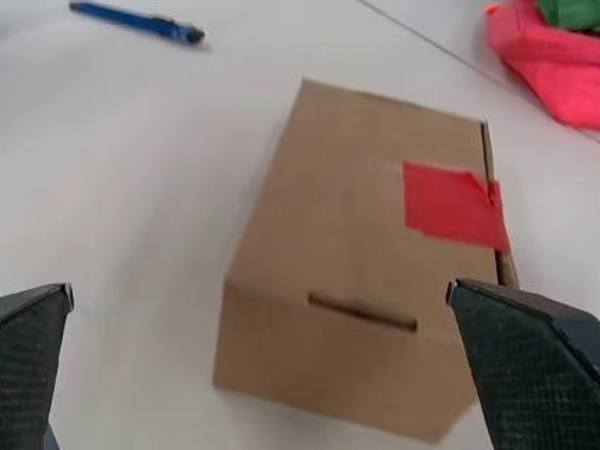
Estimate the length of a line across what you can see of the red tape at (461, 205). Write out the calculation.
Real span ≈ 3.8 cm
Edge pixels: (405, 193), (502, 215)
Span in the image = √((502 − 405)² + (215 − 193)²) = 99 px
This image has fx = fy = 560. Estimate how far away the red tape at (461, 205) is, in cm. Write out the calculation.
Depth = focal length × real span ÷ span in the image = 560 × 3.8 ÷ 99 = 21.5 cm
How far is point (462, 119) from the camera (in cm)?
27.1
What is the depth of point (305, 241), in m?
0.19
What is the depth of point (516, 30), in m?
0.45
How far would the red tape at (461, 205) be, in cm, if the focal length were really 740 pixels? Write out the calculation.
Depth = focal length × real span ÷ span in the image = 740 × 3.8 ÷ 99 = 28.4 cm
